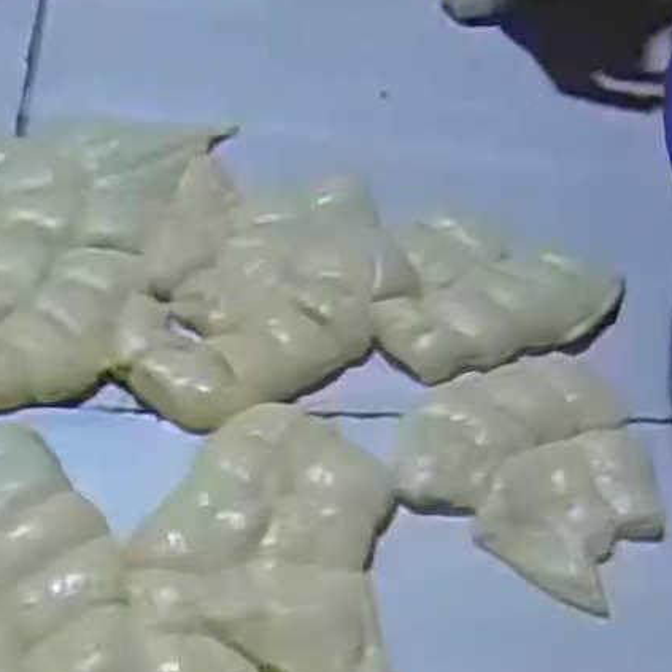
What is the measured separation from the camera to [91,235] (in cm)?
57.4

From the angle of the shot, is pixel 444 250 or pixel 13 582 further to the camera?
pixel 444 250

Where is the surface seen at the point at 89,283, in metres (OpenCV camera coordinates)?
(-0.122, -0.026, 0.553)

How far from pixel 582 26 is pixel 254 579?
45.4 centimetres

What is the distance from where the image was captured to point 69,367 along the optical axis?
526 mm

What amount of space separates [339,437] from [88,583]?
0.132 meters

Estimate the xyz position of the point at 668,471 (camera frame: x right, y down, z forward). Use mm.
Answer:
(161, 65, 529)

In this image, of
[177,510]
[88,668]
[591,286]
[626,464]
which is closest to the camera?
[88,668]

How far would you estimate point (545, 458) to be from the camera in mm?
516

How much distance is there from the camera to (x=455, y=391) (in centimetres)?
54.0

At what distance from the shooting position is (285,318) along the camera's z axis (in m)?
0.545

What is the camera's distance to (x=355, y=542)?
1.571ft

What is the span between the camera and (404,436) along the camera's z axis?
51.3 cm

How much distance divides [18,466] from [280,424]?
0.118m

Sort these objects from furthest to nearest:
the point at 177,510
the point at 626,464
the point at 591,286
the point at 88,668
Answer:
the point at 591,286 > the point at 626,464 > the point at 177,510 > the point at 88,668

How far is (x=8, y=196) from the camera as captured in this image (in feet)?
1.919

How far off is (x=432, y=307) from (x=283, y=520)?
0.147 m

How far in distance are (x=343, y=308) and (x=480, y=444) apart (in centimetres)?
9.7

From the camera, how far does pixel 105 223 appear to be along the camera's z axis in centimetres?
57.9

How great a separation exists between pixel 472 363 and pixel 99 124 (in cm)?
25.5

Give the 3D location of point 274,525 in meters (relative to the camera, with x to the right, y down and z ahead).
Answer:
(-0.026, 0.081, 0.474)

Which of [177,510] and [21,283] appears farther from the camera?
[21,283]

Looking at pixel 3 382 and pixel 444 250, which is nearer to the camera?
pixel 3 382
